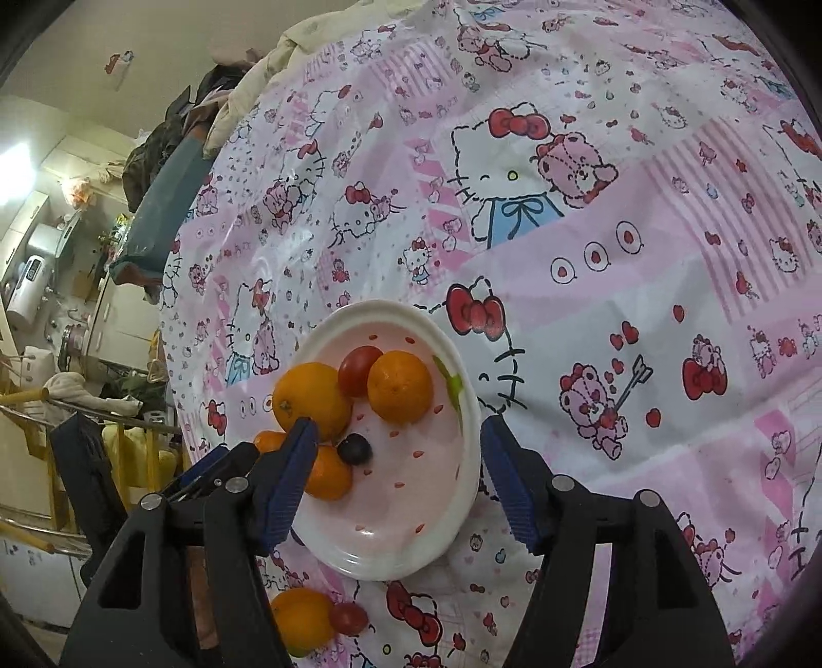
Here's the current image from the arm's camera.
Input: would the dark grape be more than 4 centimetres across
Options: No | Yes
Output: No
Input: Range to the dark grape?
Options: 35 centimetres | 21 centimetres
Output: 21 centimetres
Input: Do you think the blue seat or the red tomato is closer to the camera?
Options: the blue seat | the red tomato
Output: the red tomato
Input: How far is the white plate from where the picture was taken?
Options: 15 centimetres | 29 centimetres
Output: 15 centimetres
